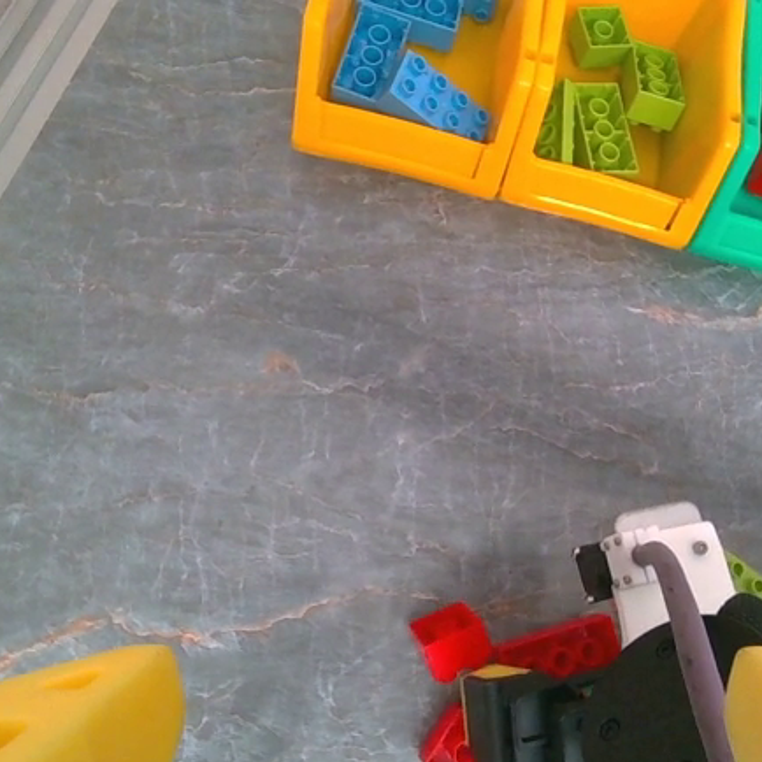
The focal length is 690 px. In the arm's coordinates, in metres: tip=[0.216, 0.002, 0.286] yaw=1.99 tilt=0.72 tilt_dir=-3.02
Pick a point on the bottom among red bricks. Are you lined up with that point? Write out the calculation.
Bottom among red bricks: at (452, 754)
Where the gripper would land if lowered straight down: (325, 613)
Error right in the picture ≈ 0.062 m
Error up in the picture ≈ -0.067 m
Picture right, in the arm's axes = (cos(yaw), sin(yaw)) = (cos(1.99), sin(1.99)) = (-0.407, 0.913)
Picture up, in the arm's axes = (-sin(yaw), cos(yaw)) = (-0.913, -0.407)
Move = error right · picture right + error up · picture up = 0.062 · (-0.407, 0.913) + (-0.067) · (-0.913, -0.407) = (0.036, 0.084) m
New position = tip + move = (0.216, 0.002) + (0.036, 0.084) = (0.252, 0.086) m
Distance to move = √(0.036² + 0.084²) = 0.091 m
Lined up (within 0.02 m)? 0.091 ≥ 0.02, so no
